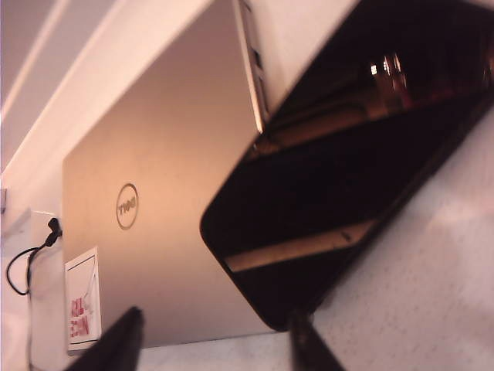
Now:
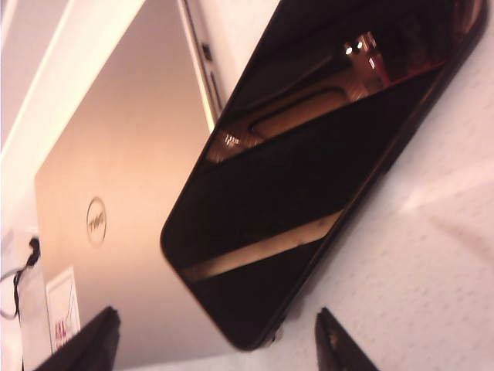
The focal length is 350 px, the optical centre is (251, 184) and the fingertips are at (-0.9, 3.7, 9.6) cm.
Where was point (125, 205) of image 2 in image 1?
[159, 193]
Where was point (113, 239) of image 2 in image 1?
[144, 224]
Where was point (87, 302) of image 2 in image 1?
[110, 283]
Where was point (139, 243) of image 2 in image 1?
[171, 229]
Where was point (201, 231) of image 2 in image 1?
[242, 220]
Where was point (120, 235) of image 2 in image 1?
[152, 220]
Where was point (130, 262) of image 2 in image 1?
[160, 246]
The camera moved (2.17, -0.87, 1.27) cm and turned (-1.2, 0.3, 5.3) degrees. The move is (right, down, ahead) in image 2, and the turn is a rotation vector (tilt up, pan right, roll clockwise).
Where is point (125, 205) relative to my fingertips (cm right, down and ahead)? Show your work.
Same point in image 1: (159, 193)
Lens distortion: small
Without the rotation = (159, 193) rotated by (1.2, -0.3, -5.3) degrees = (158, 194)
Disparity in x = 158 - 125 = 33 px
Pixels from centre = 158 - 251 = -93 px
Depth = (focal length * move right - pixels from centre * move ahead) / disparity = (350 * 2.17 - (-93) * 1.27) / 33 = (759.5 - (-118.11)) / 33 = 877.61 / 33 = 26.6 cm
Right of the camera = (x - centre x) * depth / focal length = (125 - 251) * 26.6 / 350 = -9.6 cm
Down from the camera = (y - centre y) * depth / focal length = (205 - 184) * 26.6 / 350 = 1.6 cm
Offset = (right, down, depth) - fingertips = (-9.6, 1.6, 26.6) - (-0.9, 3.7, 9.6) = (-8.7, -2.1, 17.0) cm
Between the fingers? no
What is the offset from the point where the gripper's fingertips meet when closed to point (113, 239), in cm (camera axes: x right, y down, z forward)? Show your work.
Same point in image 1: (144, 224)
Lens distortion: small
Without the rotation = (144, 224) rotated by (1.2, -0.3, -5.3) degrees = (146, 226)
Disparity in x = 146 - 113 = 33 px
Pixels from centre = 146 - 251 = -105 px
Depth = (focal length * move right - pixels from centre * move ahead) / disparity = (350 * 2.17 - (-105) * 1.27) / 33 = (759.5 - (-133.35)) / 33 = 892.85 / 33 = 27.1 cm
Right of the camera = (x - centre x) * depth / focal length = (113 - 251) * 27.1 / 350 = -10.7 cm
Down from the camera = (y - centre y) * depth / focal length = (239 - 184) * 27.1 / 350 = 4.3 cm
Offset = (right, down, depth) - fingertips = (-10.7, 4.3, 27.1) - (-0.9, 3.7, 9.6) = (-9.8, 0.6, 17.5) cm
Between the fingers? no
